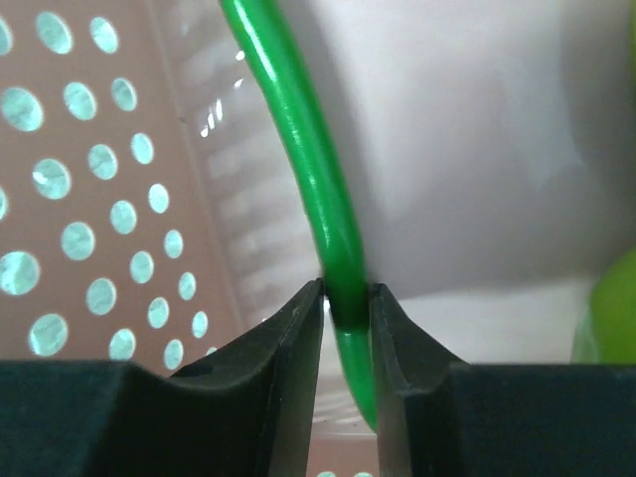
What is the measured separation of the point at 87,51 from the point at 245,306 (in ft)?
0.316

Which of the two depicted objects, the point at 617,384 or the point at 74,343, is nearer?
the point at 617,384

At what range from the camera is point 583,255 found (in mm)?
131

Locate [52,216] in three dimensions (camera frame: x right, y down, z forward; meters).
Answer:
(-0.057, -0.005, 0.099)

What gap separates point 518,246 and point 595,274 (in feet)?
0.090

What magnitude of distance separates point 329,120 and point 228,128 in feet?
0.109

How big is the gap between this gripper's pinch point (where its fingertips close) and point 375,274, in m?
0.012

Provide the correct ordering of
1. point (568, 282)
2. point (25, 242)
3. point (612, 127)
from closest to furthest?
point (25, 242), point (612, 127), point (568, 282)

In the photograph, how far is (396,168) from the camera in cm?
13.4

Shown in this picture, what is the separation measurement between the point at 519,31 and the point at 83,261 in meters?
0.126

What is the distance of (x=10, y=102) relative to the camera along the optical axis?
0.300 ft

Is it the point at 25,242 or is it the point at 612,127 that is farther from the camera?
the point at 612,127

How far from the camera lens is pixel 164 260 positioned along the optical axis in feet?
0.435

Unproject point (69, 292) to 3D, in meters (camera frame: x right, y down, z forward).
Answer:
(-0.055, 0.012, 0.102)

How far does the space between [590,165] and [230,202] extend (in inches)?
4.56

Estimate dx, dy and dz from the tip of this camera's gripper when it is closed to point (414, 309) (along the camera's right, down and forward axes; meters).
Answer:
(0.025, 0.007, 0.003)

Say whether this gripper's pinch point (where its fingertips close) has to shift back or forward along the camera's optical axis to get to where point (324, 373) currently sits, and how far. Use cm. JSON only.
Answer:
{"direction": "forward", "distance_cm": 2.1}

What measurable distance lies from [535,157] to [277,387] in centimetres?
10.3

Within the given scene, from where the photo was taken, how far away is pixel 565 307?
13.9 cm

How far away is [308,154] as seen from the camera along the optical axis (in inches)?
4.82

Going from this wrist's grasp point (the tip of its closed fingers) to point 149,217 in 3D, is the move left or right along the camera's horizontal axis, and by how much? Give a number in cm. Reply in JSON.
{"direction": "left", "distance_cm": 5.7}

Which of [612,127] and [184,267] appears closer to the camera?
[612,127]

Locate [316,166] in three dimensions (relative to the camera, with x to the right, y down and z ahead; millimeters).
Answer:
(0, -20, 123)

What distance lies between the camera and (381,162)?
13.5 centimetres

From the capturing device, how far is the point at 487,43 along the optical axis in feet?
0.377

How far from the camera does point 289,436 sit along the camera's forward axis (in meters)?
0.073

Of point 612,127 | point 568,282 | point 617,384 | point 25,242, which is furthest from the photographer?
point 568,282
